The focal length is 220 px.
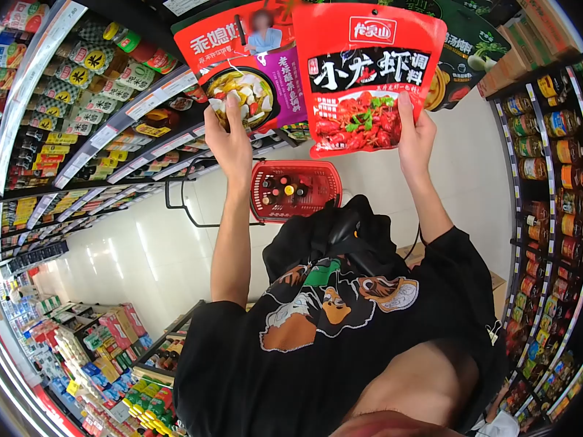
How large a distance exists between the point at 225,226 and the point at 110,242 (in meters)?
4.725

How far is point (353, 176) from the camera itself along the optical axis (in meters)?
1.323

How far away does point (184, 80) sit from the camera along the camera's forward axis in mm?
350

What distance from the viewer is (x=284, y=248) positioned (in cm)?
53.0

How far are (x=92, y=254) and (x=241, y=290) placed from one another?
5508mm

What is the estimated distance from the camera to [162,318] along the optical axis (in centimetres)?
179.7

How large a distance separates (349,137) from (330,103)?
0.067m

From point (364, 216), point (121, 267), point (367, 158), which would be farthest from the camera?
point (121, 267)

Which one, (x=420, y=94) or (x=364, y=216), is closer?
(x=420, y=94)

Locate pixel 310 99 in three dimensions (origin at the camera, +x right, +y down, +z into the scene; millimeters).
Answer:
(27, -161, 273)

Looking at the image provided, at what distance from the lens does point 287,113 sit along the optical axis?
0.359 metres

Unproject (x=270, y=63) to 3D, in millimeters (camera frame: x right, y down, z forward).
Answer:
(-30, -231, 276)

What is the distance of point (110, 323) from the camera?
4.557ft

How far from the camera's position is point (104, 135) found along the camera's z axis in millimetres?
395

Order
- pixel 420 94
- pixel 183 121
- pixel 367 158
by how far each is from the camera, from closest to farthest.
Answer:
pixel 420 94, pixel 183 121, pixel 367 158

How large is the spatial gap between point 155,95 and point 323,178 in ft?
3.524

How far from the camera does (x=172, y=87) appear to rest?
13.99 inches

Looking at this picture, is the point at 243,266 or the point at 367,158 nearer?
the point at 243,266

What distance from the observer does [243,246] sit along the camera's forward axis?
400mm

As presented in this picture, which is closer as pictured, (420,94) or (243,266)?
(420,94)

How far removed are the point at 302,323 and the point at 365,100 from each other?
309 mm

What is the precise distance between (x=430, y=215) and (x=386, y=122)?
170 mm

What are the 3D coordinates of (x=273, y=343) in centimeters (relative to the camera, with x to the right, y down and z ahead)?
(-2.1, 15.3, 24.4)
